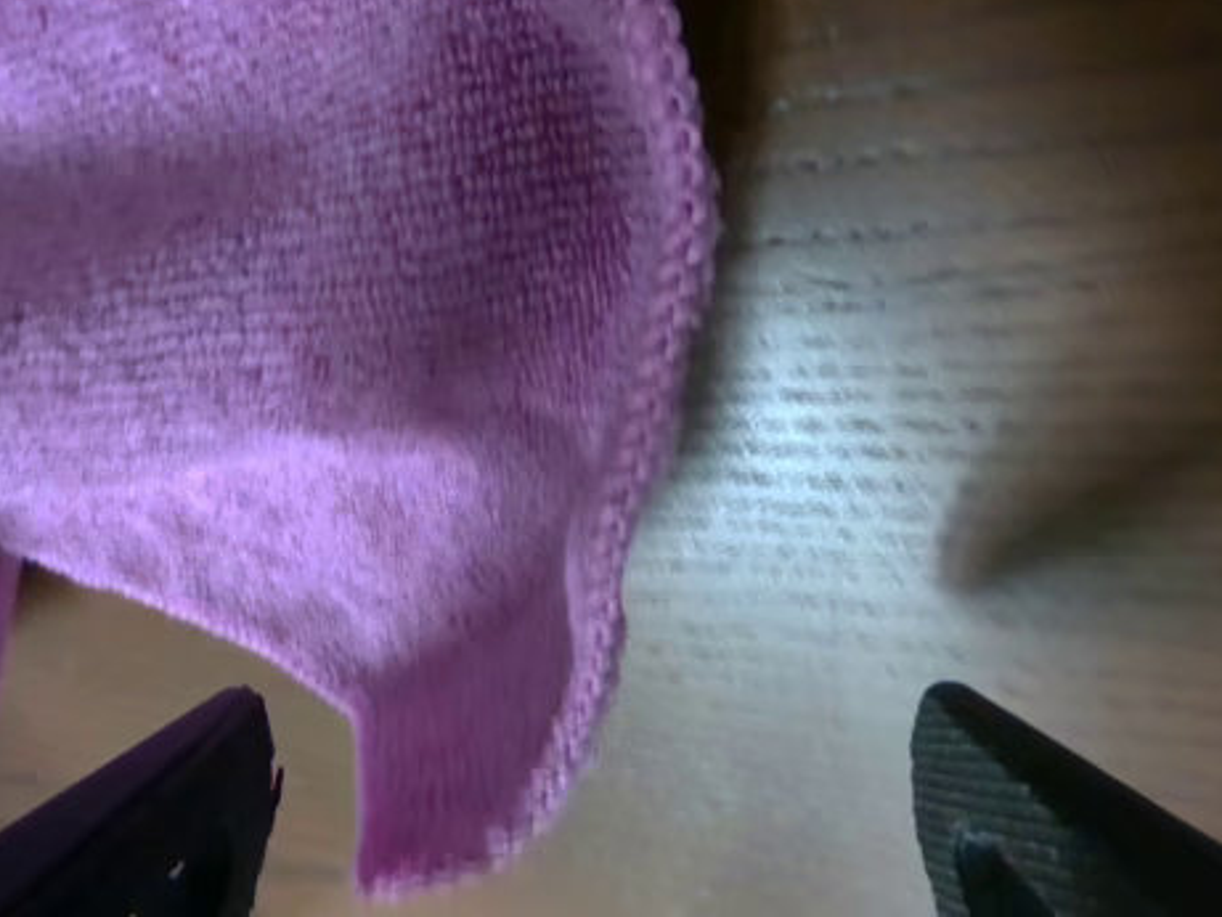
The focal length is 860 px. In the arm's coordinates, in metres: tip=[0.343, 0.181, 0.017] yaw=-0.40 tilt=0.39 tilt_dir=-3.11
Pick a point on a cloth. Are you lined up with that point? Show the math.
Cloth: pixel (226, 237)
Where the gripper would land: (585, 738)
Error right in the picture ≈ -0.046 m
Error up in the picture ≈ 0.048 m
Picture right, in the arm's axes = (cos(yaw), sin(yaw)) = (cos(-0.40), sin(-0.40)) = (0.921, -0.389)
Picture up, in the arm's axes = (-sin(yaw), cos(yaw)) = (0.389, 0.921)
Move = error right × picture right + error up × picture up = -0.046 × (0.921, -0.389) + 0.048 × (0.389, 0.921) = (-0.024, 0.062) m
New position = tip + move = (0.343, 0.181) + (-0.024, 0.062) = (0.319, 0.243) m
Length of the move = √((-0.024)² + 0.062²) = 0.066 m
Lined up (within 0.02 m)? 0.066 ≥ 0.02, so no
